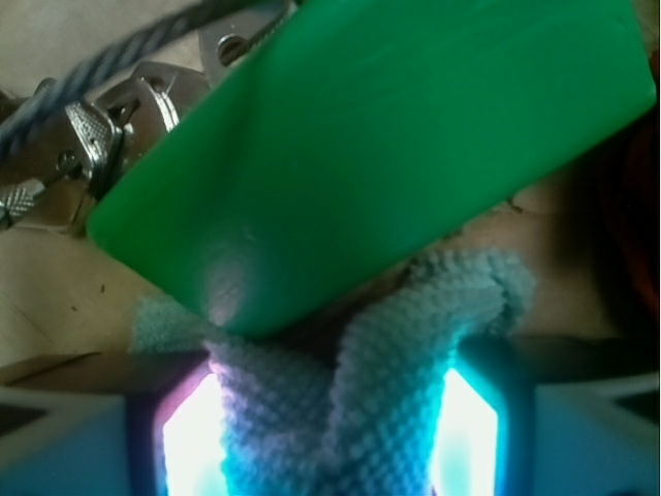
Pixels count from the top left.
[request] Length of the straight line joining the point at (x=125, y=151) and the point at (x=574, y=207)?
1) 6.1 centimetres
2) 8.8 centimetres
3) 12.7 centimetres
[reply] 2)
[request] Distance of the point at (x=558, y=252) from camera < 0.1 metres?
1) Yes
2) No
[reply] 1)
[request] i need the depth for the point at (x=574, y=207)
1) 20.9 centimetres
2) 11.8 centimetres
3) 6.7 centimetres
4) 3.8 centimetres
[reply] 3)
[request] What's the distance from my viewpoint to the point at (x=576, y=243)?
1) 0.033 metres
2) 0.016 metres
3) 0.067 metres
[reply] 3)
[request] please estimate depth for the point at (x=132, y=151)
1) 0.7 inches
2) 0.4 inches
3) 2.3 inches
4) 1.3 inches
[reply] 3)
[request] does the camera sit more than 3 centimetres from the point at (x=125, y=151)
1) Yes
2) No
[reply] 1)
